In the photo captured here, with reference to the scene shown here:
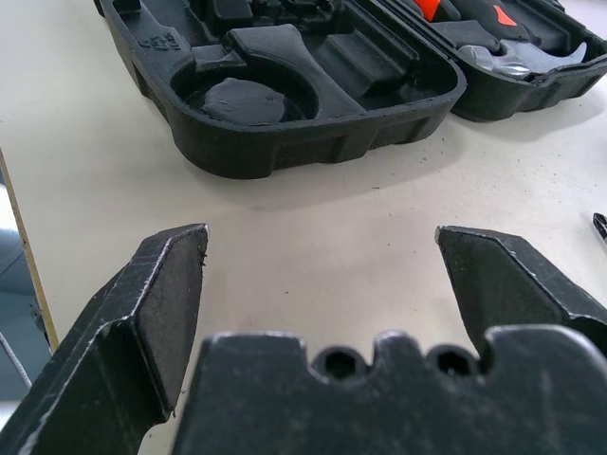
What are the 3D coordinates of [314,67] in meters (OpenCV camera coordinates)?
(0.006, -0.068, 0.163)

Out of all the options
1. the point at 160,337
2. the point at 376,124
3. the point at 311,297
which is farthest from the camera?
the point at 376,124

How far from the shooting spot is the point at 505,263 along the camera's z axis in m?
0.074

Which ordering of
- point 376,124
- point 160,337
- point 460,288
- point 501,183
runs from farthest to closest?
point 501,183 → point 376,124 → point 460,288 → point 160,337

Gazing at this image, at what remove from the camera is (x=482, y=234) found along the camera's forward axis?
0.083 meters

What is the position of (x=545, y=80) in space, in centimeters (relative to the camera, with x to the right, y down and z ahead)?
(13.0, -7.6, 19.8)

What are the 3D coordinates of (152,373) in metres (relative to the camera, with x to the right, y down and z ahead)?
(-0.025, 0.025, 0.063)

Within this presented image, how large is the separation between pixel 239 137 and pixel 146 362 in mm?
80

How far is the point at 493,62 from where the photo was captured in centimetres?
20.8

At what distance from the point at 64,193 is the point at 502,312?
0.441ft

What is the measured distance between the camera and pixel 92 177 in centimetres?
13.3

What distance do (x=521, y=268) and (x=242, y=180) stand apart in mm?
101

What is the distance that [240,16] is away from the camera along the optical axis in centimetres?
19.9

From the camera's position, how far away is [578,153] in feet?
0.680

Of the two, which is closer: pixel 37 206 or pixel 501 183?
pixel 37 206

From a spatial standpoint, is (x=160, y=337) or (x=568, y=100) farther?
(x=568, y=100)

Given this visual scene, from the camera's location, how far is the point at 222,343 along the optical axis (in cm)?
5.2

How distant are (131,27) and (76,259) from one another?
4.15 inches

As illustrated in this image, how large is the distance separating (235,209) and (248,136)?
0.027 meters

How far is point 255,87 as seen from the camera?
0.158m

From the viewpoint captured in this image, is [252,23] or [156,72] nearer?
[156,72]

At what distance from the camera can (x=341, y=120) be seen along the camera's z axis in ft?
0.440

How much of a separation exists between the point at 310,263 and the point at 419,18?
167 mm
